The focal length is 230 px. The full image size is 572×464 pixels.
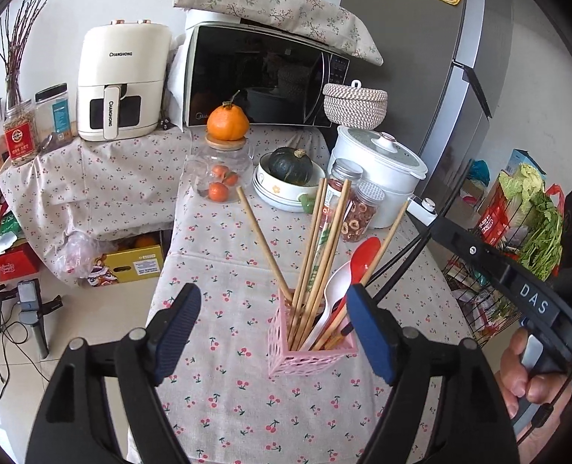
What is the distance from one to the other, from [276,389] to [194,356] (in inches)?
4.30

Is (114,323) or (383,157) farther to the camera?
(114,323)

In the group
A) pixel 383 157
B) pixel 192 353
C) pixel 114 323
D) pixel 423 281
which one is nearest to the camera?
pixel 192 353

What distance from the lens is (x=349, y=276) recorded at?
228 millimetres

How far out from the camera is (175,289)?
0.981 feet

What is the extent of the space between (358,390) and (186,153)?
60.9cm

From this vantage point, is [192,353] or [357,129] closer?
[192,353]

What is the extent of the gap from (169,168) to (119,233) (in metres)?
0.22

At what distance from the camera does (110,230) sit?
0.46 m

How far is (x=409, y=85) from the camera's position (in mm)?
556

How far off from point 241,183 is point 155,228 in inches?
11.30

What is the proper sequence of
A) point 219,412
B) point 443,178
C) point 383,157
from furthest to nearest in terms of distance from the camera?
1. point 443,178
2. point 383,157
3. point 219,412

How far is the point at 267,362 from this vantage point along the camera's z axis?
260 mm

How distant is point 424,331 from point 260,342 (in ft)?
0.97

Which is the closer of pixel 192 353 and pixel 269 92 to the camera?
pixel 192 353

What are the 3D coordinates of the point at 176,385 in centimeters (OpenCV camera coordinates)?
(-12.5, 18.2, 20.4)

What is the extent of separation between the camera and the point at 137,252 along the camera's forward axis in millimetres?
529

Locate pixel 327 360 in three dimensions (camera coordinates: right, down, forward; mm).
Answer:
(46, 138, 218)

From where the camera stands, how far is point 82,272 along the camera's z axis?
1.270ft

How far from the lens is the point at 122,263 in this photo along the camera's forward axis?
523 millimetres

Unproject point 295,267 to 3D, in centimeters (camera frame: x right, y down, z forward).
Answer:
(1.6, 6.1, 39.0)

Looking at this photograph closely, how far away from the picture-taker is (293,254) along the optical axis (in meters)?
0.41

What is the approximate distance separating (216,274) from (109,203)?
36.6 cm
